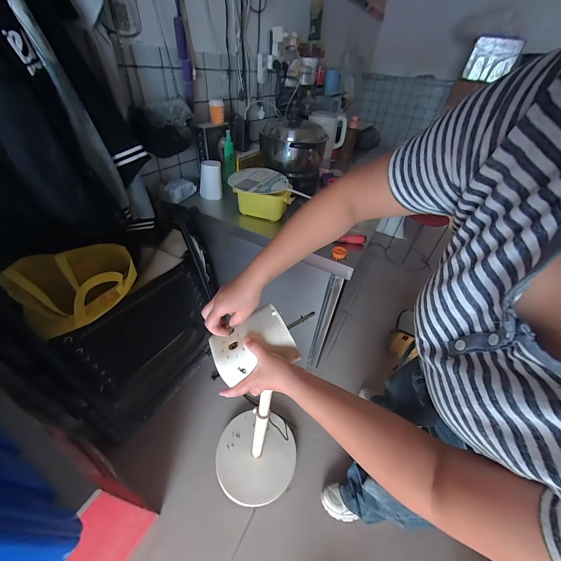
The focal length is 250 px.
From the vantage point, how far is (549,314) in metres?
0.189

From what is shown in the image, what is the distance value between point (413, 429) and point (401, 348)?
1247mm

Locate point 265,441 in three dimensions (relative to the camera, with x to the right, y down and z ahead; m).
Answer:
(-0.061, 0.663, 1.016)

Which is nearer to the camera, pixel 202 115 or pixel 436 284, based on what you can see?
pixel 436 284

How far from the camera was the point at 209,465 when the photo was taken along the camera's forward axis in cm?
104.0

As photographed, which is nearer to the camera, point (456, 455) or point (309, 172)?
point (456, 455)

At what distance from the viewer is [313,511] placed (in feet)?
3.025

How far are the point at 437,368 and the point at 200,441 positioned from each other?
1.179m

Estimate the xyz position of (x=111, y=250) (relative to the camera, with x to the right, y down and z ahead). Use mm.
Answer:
(-478, -86, 696)

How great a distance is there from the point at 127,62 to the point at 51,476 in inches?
38.46

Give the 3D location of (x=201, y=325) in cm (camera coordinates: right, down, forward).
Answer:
(-42.4, 24.2, 131.9)

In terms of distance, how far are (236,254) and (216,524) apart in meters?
0.975

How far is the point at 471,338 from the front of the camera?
23.5 centimetres

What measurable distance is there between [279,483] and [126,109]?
1.337m

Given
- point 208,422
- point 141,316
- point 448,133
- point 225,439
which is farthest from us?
point 208,422

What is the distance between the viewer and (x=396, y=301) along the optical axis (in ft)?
5.946

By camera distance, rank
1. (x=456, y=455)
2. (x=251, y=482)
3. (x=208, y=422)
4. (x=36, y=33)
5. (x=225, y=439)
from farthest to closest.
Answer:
1. (x=208, y=422)
2. (x=225, y=439)
3. (x=251, y=482)
4. (x=36, y=33)
5. (x=456, y=455)

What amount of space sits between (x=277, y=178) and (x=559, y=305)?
870mm

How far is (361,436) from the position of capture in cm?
30.3

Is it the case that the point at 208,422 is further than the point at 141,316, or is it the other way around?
the point at 208,422

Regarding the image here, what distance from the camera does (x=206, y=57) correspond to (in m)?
0.884

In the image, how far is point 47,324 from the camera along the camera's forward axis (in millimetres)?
606

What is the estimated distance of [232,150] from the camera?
1.016 meters
